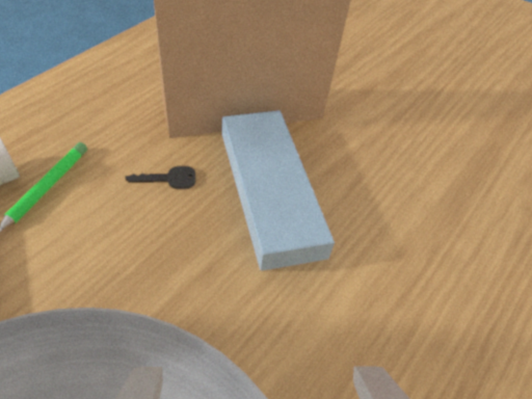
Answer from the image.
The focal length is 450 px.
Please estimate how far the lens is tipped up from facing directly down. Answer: 39°.
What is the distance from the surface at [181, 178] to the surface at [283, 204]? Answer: 8.7 cm.
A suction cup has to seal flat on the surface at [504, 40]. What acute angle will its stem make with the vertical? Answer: 0°.
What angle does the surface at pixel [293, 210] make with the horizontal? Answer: 0°.
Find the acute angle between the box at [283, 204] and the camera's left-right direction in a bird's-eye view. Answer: 76°.
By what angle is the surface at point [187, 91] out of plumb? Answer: 0°.
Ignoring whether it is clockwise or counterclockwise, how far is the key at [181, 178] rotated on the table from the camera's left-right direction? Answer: 5°.
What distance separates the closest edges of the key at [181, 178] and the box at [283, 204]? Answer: 3.0 cm.
